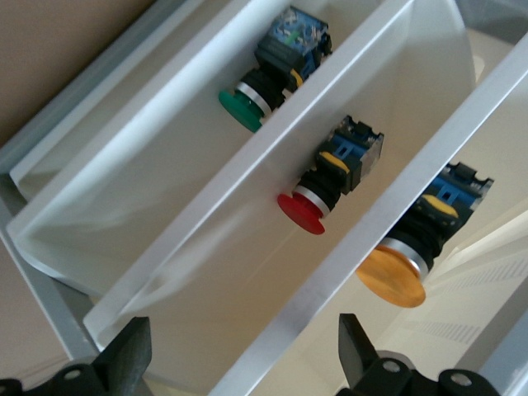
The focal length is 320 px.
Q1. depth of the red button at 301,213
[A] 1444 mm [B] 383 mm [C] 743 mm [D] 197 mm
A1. D

